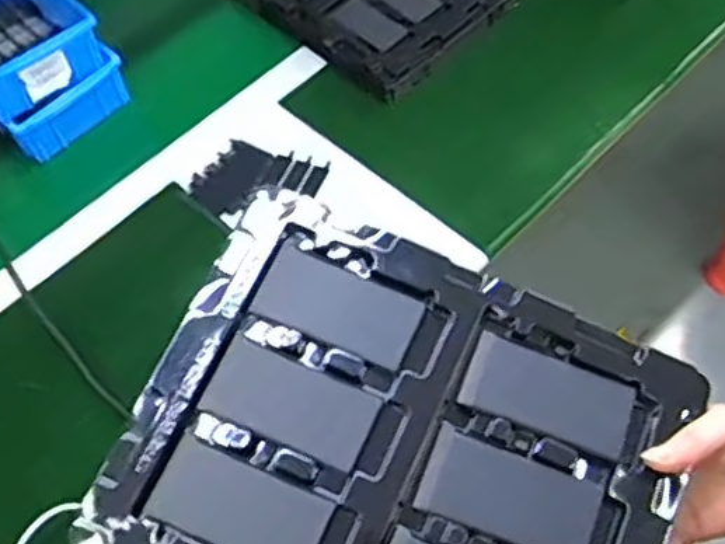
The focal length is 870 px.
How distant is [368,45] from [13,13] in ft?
1.300

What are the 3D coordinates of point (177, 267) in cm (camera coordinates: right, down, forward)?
(-18.9, -0.4, 90.2)

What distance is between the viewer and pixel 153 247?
35.86 inches

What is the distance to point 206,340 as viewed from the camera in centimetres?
46.6

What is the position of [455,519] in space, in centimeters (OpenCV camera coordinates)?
(4.6, 12.4, 42.8)

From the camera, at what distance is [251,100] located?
39.20 inches

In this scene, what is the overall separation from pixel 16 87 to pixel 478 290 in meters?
0.631

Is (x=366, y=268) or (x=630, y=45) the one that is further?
(x=630, y=45)

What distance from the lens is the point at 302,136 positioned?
96.0 cm

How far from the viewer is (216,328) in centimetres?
46.9

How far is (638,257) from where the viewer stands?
1796mm

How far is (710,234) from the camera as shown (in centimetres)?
171.0

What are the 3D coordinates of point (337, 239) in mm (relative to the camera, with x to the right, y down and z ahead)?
(-14, -18, 491)

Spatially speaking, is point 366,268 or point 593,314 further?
point 593,314

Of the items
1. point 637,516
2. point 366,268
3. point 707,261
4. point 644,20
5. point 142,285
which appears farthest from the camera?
point 707,261

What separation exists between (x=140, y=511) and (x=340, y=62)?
693 mm

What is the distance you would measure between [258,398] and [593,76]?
1.144 m

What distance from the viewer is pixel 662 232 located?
173.5 centimetres

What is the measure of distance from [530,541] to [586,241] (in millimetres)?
1433

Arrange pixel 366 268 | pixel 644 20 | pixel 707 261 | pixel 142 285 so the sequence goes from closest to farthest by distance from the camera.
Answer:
pixel 366 268, pixel 142 285, pixel 644 20, pixel 707 261

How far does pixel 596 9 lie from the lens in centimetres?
132.8

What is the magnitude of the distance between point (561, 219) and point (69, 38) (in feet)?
3.654

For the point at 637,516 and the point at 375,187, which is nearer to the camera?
the point at 637,516
